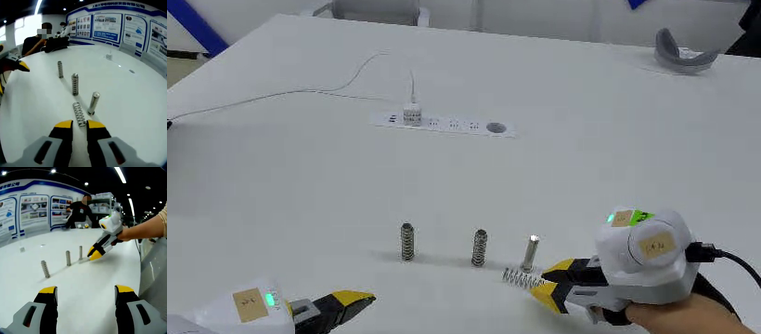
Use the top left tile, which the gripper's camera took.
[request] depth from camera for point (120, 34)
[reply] It's 62.6 inches away.
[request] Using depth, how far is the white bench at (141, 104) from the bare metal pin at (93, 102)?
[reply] It's about 6.8 inches.
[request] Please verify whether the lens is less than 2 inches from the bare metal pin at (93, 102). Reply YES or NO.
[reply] NO
